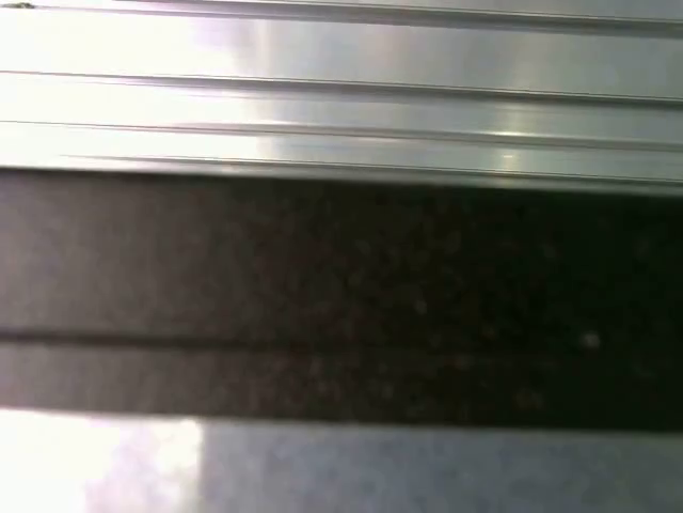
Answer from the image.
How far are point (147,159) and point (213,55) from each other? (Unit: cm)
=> 5.8 cm
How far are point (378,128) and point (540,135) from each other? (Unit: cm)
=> 7.6 cm
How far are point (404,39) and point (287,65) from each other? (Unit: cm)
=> 5.6 cm
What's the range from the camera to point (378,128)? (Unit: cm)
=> 19.7 cm
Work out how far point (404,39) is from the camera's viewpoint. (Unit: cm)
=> 19.7 cm
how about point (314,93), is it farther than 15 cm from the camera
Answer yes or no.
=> Yes
